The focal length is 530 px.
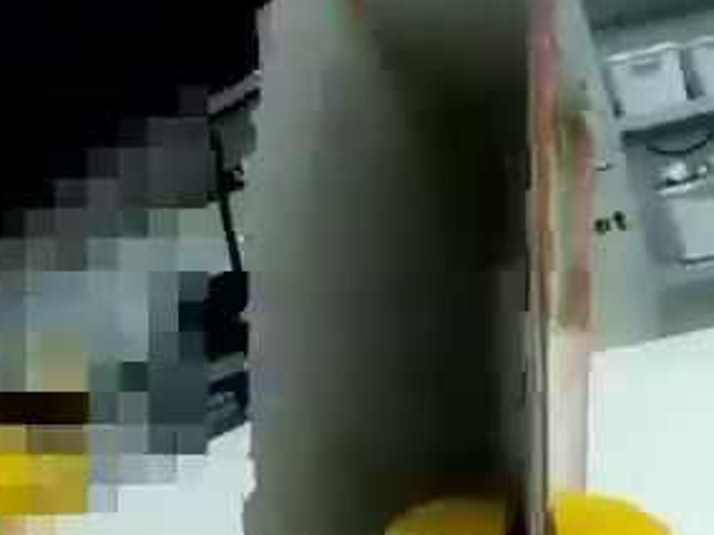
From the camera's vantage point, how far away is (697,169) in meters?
1.506

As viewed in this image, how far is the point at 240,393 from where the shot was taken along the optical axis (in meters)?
2.417

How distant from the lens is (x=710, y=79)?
4.828 ft

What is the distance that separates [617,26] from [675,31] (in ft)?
0.913

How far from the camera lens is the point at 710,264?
1.465 metres

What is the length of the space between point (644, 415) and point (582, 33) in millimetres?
1573

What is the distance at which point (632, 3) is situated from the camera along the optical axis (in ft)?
5.740

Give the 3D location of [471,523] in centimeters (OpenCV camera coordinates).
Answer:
(1.9, 5.0, 9.4)

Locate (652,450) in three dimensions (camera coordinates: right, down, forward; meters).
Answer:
(0.230, 0.156, 0.368)

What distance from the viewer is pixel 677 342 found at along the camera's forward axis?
0.635m

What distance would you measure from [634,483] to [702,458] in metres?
0.057

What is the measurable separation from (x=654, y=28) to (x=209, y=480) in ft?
7.936

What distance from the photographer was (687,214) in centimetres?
152.0

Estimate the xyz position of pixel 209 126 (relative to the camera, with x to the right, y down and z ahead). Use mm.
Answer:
(-1194, -1042, 3961)

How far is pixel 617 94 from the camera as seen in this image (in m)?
1.632

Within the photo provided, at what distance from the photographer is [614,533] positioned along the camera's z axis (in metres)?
0.081
